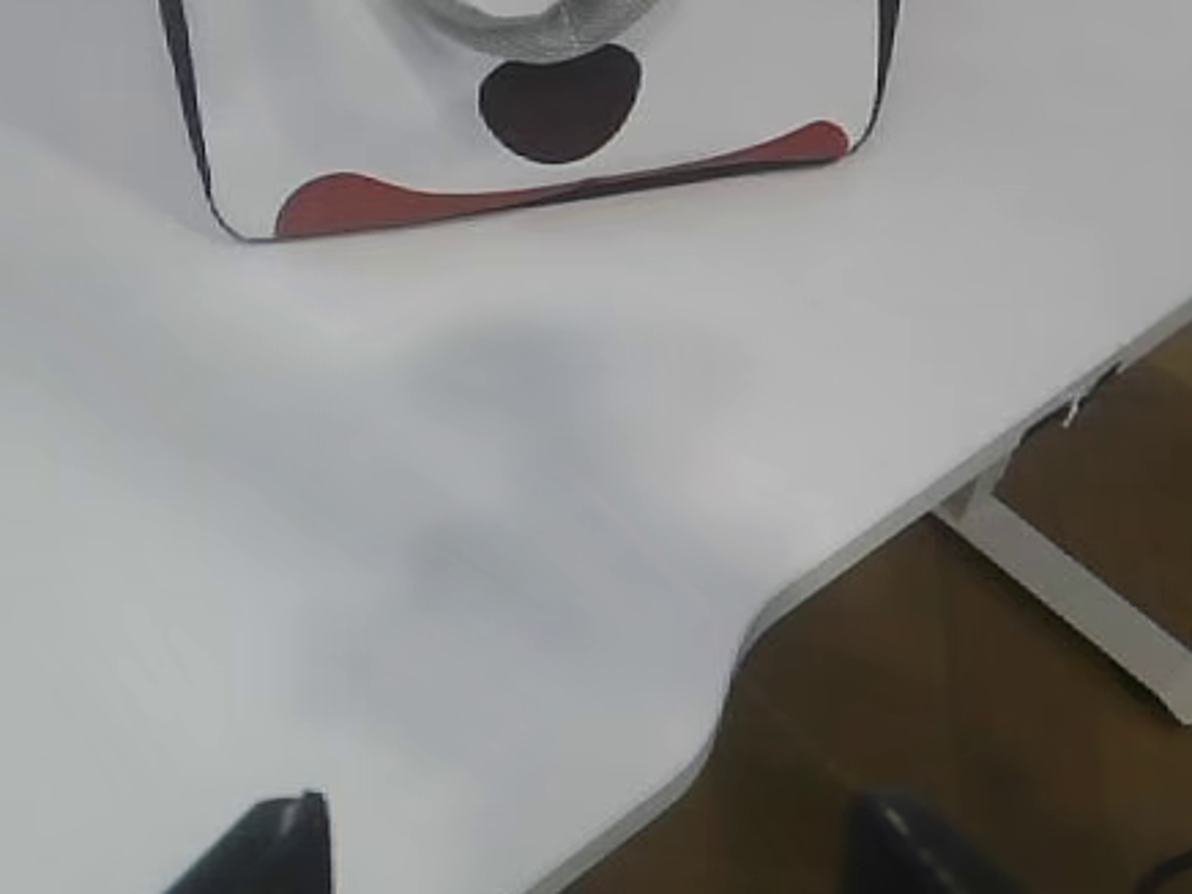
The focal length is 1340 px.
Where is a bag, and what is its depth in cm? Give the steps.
Pixel: (356, 88)
Endpoints: (179, 83), (884, 83)
Size in the image = 884 - 179 = 705 px
Real size: about 22.6 cm
Depth = focal length * real size / size in the image = 1340 * 22.6 / 705 = 43.0 cm
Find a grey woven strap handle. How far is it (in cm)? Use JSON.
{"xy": [589, 20], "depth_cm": 36.9}
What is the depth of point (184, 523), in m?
0.368
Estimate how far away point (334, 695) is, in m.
0.335
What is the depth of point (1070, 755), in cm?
107.3
